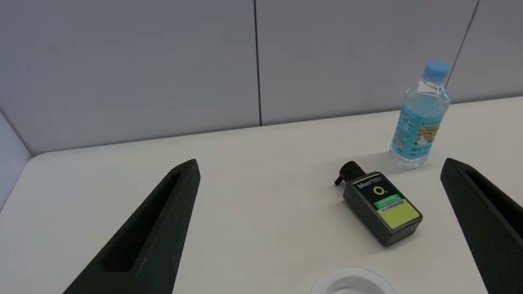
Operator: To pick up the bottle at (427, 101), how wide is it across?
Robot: Approx. 6.1 cm
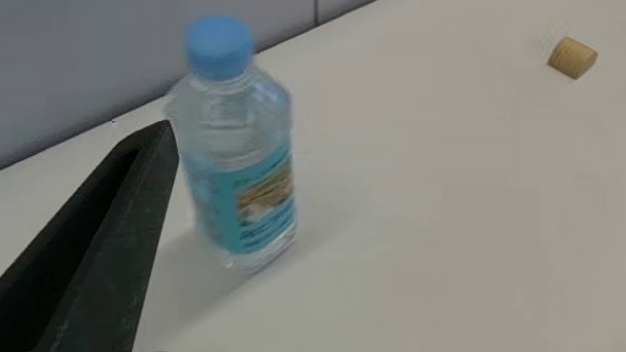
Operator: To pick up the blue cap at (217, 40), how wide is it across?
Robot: Approx. 3.1 cm
